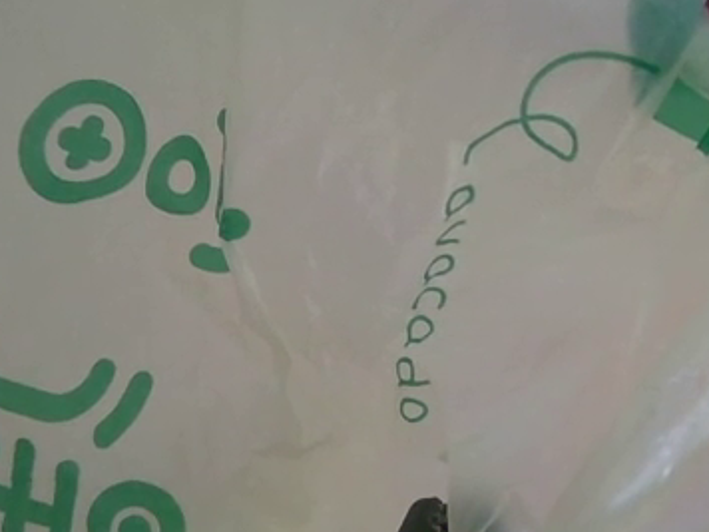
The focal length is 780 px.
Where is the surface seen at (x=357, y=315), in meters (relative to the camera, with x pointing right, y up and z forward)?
(0.002, -0.018, 0.279)

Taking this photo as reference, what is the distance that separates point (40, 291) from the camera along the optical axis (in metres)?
0.23

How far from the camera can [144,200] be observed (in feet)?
0.82

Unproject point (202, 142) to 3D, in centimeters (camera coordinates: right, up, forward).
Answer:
(-4.9, 4.0, 25.9)

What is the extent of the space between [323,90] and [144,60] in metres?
0.06

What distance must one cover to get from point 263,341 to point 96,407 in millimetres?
57

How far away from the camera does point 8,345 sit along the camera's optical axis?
22.8 centimetres

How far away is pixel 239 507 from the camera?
26.8 cm

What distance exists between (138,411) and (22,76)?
10.4 cm

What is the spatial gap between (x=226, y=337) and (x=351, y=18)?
0.12 metres

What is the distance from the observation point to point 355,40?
11.01 inches

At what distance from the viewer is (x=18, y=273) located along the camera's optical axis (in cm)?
23.0

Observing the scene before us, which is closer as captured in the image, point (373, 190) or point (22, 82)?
point (22, 82)

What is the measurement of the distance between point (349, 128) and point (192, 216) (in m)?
0.06

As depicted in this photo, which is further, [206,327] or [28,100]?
[206,327]

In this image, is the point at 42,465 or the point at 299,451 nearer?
the point at 42,465

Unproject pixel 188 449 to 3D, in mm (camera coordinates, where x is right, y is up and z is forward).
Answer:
(-53, -59, 259)

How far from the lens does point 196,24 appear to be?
259 mm

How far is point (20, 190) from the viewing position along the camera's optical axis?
0.23 metres

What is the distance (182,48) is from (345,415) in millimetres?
136

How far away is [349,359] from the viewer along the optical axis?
0.917ft
